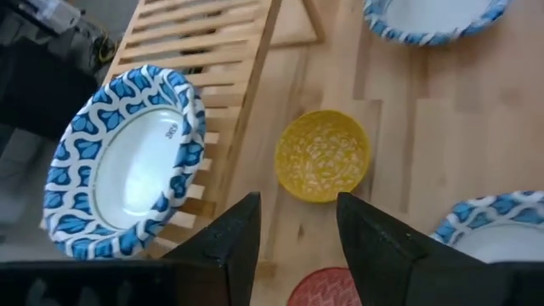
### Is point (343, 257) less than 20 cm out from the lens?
No.

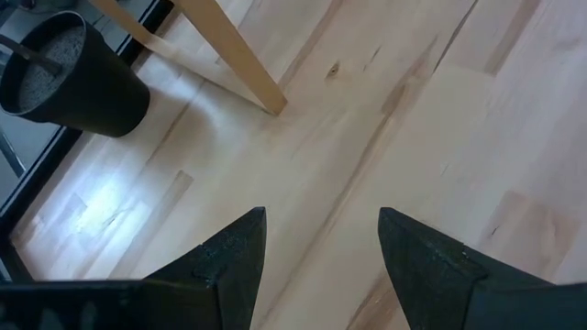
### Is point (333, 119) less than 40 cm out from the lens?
Yes.

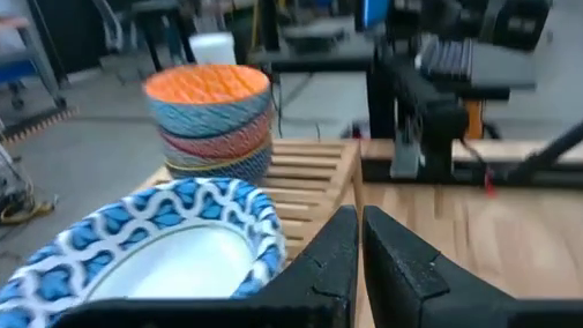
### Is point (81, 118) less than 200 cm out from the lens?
No.

